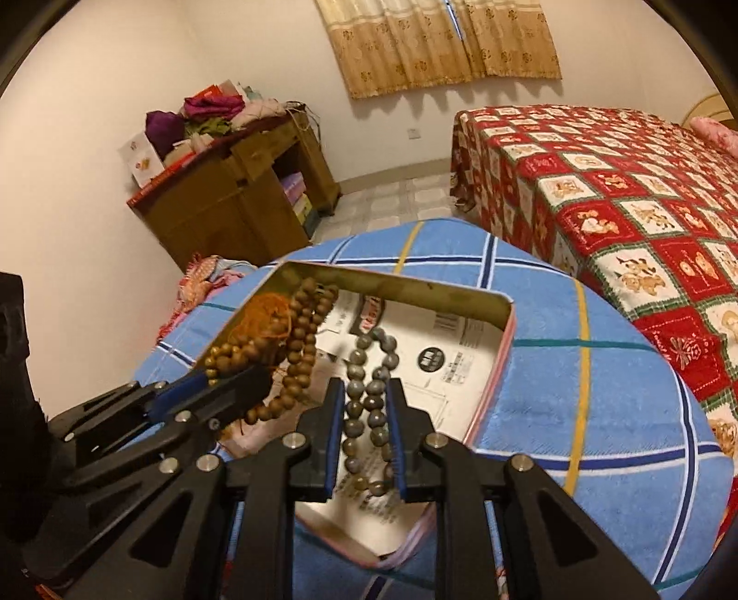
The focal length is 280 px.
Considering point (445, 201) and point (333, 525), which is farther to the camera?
point (445, 201)

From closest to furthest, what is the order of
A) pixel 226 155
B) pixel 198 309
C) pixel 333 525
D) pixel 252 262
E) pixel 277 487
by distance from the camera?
pixel 277 487
pixel 333 525
pixel 198 309
pixel 226 155
pixel 252 262

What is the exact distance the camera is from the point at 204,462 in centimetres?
6.5

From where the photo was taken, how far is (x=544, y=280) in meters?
0.19

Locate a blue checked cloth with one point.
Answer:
(600, 393)

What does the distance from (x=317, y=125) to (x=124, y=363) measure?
1884mm

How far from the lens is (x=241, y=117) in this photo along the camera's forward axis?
1.07m

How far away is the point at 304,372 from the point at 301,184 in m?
1.59

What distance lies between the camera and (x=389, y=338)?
0.631 ft

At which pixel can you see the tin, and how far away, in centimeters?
(415, 289), 18.5 centimeters

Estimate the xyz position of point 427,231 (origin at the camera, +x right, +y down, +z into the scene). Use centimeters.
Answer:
(6.9, -8.6, 27.7)

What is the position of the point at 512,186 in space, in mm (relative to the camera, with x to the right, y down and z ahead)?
(310, -263, 475)

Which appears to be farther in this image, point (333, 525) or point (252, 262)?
point (252, 262)

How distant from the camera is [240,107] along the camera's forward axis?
109.3 centimetres

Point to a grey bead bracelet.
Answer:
(369, 369)

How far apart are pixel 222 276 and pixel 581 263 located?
1.19m

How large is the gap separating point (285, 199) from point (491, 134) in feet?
3.22

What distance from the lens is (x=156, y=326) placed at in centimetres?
107.7

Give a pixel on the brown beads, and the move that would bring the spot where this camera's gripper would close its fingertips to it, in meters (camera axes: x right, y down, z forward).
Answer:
(299, 344), offset (-0.035, -0.020, 0.027)

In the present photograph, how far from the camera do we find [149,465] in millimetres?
64

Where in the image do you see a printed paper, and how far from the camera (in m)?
(443, 342), 0.187 m

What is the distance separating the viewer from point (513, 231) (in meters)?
0.55
